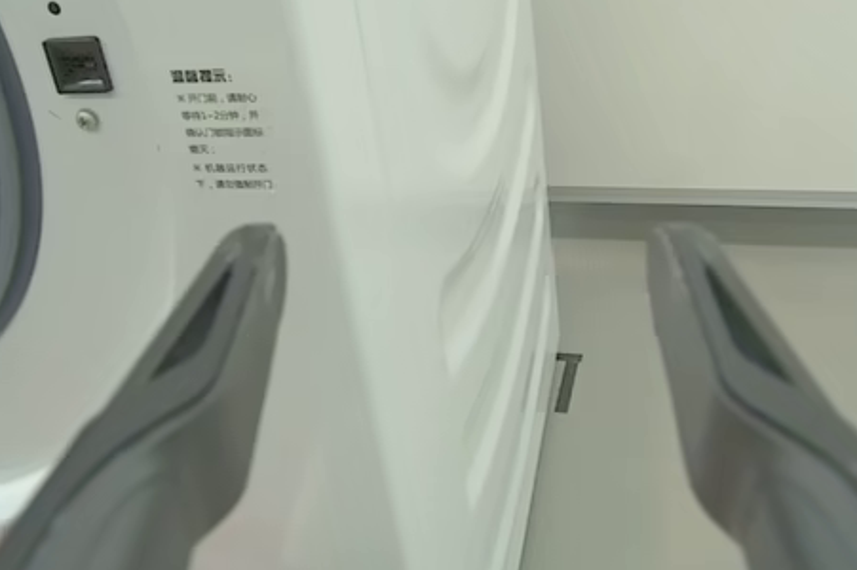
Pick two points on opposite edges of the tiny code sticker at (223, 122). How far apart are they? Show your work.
Physical size ~ 4.2 cm
Endpoints: (214, 68), (235, 190)
Apparent size = sqrt((235 - 214)**2 + (190 - 68)**2) = 124 px
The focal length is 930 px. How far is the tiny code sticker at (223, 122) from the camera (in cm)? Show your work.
Depth = focal length * physical size / apparent size = 930 * 4.2 / 124 = 31.5 cm
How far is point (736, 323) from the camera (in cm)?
9.7
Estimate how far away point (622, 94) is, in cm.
92.6
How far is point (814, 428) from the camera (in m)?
0.08
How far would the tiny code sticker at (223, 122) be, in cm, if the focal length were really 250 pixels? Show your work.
Depth = focal length * physical size / apparent size = 250 * 4.2 / 124 = 8.5 cm
